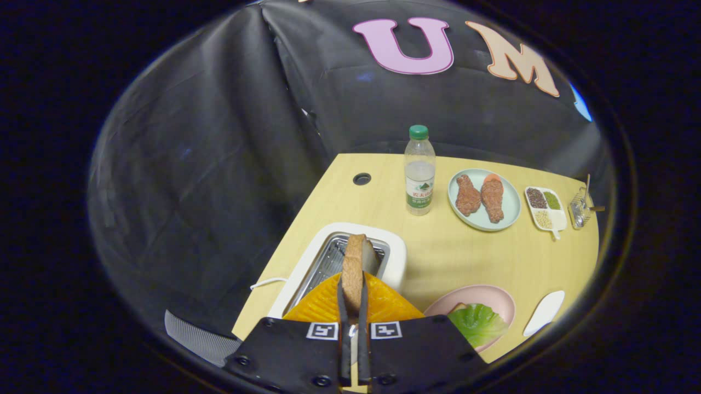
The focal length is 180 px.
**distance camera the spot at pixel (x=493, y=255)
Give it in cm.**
28.4 cm.

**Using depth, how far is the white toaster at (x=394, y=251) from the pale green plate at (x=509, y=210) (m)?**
0.374 m.

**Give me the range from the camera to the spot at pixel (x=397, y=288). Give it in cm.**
15.8 cm.

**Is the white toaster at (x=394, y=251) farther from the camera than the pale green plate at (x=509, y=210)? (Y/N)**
N.

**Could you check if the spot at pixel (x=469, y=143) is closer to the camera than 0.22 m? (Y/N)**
N.

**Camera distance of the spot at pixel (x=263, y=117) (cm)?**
48.9 cm.

